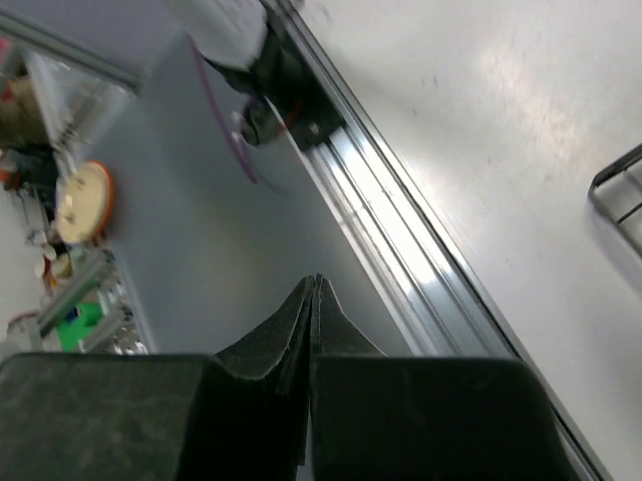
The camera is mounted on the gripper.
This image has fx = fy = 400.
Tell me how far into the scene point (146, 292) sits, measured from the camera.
Around 667 mm
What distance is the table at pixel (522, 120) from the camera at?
Around 396 mm
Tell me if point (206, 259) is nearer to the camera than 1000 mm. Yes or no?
Yes
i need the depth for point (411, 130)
Around 454 mm
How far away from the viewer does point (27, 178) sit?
Around 2186 mm
